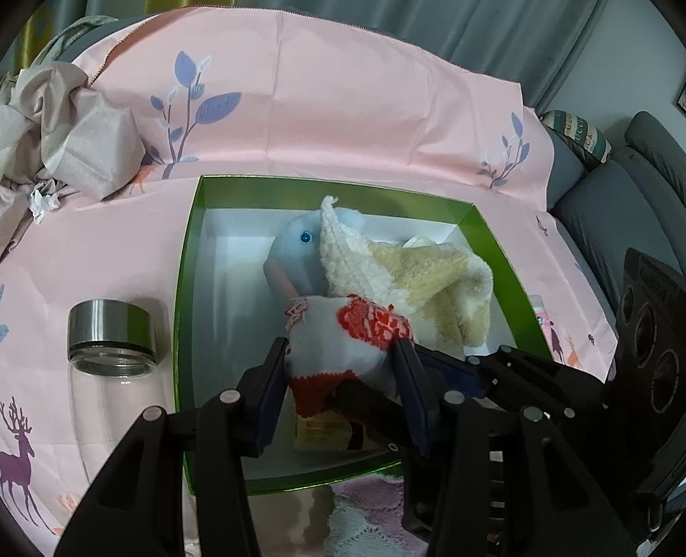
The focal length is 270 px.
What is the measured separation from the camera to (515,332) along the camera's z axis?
21.9 centimetres

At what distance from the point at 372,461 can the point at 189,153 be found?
0.39 metres

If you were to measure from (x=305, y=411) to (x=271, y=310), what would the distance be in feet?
0.38

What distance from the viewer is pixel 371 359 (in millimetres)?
106

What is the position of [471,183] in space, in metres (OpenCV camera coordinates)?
(0.258, -0.191, 0.484)

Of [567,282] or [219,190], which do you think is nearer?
[219,190]

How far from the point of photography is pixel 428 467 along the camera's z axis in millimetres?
73

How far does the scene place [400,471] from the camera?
0.12 metres

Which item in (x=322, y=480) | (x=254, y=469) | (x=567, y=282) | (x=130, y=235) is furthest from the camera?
(x=567, y=282)

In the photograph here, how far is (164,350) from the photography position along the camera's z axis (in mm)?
159

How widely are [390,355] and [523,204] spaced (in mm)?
619

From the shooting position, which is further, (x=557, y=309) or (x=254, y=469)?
(x=557, y=309)

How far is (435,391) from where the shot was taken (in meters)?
0.08

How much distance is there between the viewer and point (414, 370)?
92 mm

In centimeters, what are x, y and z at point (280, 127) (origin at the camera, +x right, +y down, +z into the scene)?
(-8.5, -20.3, 32.0)

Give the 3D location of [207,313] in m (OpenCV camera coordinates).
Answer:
(-0.100, 0.026, 0.184)

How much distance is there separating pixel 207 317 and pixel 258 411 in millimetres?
134

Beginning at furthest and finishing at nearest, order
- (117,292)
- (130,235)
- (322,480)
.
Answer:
(130,235), (117,292), (322,480)

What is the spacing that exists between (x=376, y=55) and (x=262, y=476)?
0.49 m

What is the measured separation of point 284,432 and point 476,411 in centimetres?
13.0

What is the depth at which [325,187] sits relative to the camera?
0.21 m

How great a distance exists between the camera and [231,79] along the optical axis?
24.5 cm

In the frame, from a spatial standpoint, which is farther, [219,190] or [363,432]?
[219,190]
